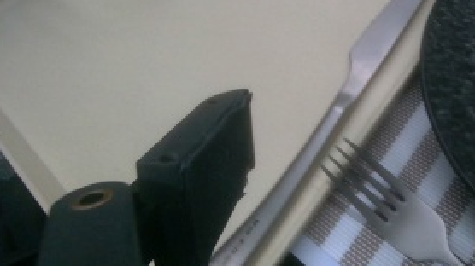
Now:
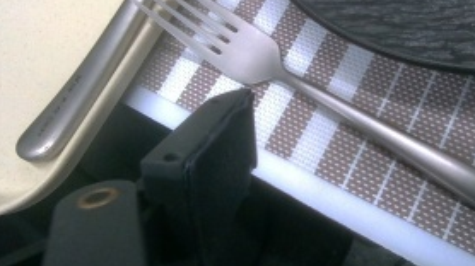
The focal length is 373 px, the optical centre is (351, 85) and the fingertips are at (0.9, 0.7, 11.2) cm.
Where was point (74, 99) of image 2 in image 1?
[250, 243]
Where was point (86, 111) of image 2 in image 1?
[258, 256]
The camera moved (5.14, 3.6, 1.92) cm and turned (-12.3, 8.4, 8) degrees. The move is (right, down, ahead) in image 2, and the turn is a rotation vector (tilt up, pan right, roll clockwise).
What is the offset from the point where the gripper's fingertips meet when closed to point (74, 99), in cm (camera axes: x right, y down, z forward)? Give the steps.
In image 1: (250, 243)
Lens distortion: small
With the camera's turn undone = (250, 243) rotated by (12.3, -8.4, -8) degrees = (215, 176)
Parallax in x = 215 - 74 = 141 px
Pixels from centre = 215 - 351 = -136 px
Depth = (focal length * move right - pixels from centre * move ahead) / parallax = (373 * 5.14 - (-136) * 1.92) / 141 = (1917.22 - (-261.12)) / 141 = 2178.34 / 141 = 15.4 cm
Right of the camera: about -11.6 cm
Down from the camera: about 0.6 cm
Offset = (right, down, depth) - fingertips = (-11.6, 0.6, 15.4) - (0.9, 0.7, 11.2) = (-12.5, -0.1, 4.2) cm
If I closed now, would that point be between the fingertips? no
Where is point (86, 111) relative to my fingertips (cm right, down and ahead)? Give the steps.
In image 1: (258, 256)
Lens distortion: small
With the camera's turn undone = (258, 256) rotated by (12.3, -8.4, -8) degrees = (226, 186)
Parallax in x = 226 - 86 = 140 px
Pixels from centre = 226 - 351 = -125 px
Depth = (focal length * move right - pixels from centre * move ahead) / parallax = (373 * 5.14 - (-125) * 1.92) / 140 = (1917.22 - (-240)) / 140 = 2157.22 / 140 = 15.4 cm
Right of the camera: about -11.1 cm
Down from the camera: about 1.1 cm
Offset = (right, down, depth) - fingertips = (-11.1, 1.1, 15.4) - (0.9, 0.7, 11.2) = (-12.0, 0.4, 4.2) cm
If I closed now, would that point be between the fingertips? no
